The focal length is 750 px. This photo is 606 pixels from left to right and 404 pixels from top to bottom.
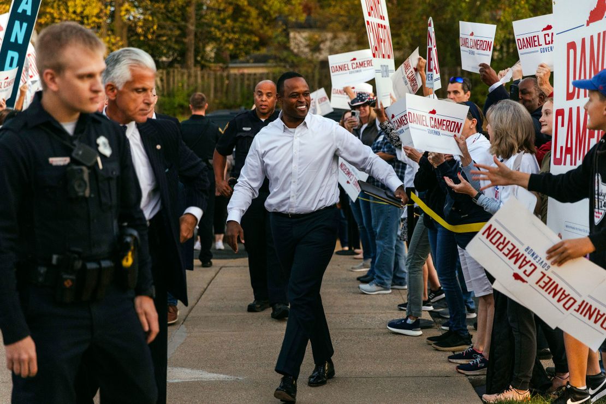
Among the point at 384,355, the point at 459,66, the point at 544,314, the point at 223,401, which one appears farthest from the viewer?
the point at 459,66

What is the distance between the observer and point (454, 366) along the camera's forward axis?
567 centimetres

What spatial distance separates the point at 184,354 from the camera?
20.2 feet

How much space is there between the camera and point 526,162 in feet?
15.8

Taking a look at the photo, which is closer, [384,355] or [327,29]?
[384,355]

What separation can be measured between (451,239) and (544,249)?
1.97m

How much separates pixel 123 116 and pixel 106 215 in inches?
30.8

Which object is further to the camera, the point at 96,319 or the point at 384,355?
the point at 384,355

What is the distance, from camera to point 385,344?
250 inches

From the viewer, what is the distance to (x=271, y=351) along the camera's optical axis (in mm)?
6227

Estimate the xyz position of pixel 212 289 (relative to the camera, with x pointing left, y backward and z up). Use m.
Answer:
(1.07, -8.85, -1.03)

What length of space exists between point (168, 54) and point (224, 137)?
31.6m

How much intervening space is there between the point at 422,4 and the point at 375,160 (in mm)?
22704

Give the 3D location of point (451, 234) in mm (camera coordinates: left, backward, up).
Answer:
(-1144, -5801, -250)

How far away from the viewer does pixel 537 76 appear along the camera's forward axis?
5.77 meters

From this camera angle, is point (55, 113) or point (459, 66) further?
point (459, 66)

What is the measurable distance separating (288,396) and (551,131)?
2.48 metres

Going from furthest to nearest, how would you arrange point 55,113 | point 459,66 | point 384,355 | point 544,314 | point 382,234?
point 459,66 → point 382,234 → point 384,355 → point 544,314 → point 55,113

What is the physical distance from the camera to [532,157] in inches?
191

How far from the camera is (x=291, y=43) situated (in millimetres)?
36594

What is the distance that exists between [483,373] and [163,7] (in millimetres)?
29426

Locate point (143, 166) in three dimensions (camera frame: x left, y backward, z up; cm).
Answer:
(79, -374, 17)

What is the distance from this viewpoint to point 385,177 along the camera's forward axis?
5.38 meters
